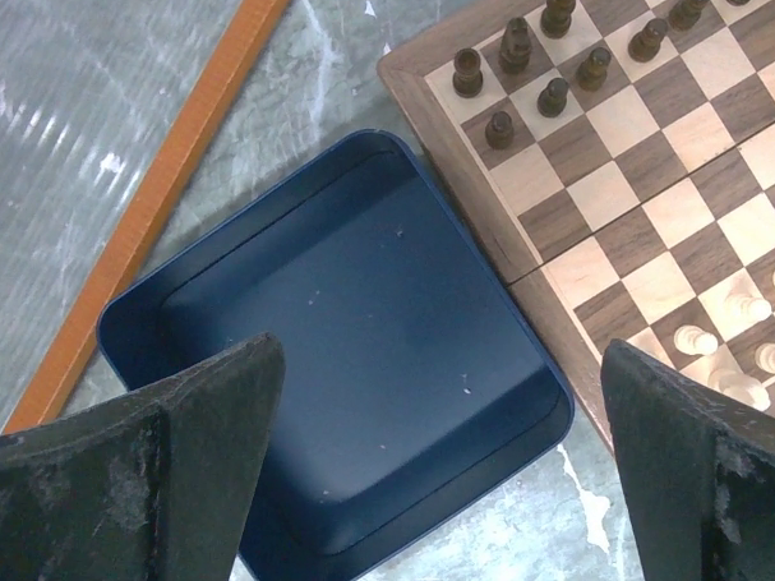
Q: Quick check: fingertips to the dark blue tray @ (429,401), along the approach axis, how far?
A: 6.8cm
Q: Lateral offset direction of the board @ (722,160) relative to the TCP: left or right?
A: right
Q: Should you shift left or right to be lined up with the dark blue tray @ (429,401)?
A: left
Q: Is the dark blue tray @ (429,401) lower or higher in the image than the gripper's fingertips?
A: lower
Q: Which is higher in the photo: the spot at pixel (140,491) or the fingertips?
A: the fingertips
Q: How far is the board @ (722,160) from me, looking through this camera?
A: 29.9cm
